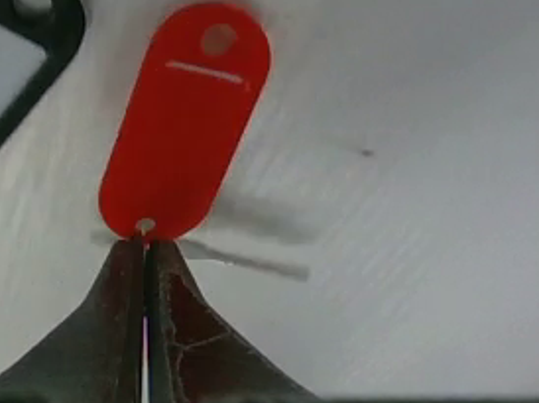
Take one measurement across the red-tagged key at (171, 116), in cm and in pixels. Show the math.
Actual size ≈ 2.2 cm
Edge pixels: (127, 101), (238, 141)
Size in pixels = √((238 − 127)² + (141 − 101)²) = 118 px
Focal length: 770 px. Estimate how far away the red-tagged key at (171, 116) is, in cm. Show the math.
Distance from the camera = focal length × actual size ÷ size in pixels = 770 × 2.2 ÷ 118 = 14.4 cm
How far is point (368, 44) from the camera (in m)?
0.139
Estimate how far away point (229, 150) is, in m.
0.143
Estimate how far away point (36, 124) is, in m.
0.144
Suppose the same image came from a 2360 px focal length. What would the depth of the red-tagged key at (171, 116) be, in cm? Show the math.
Distance from the camera = focal length × actual size ÷ size in pixels = 2360 × 2.2 ÷ 118 = 44.0 cm
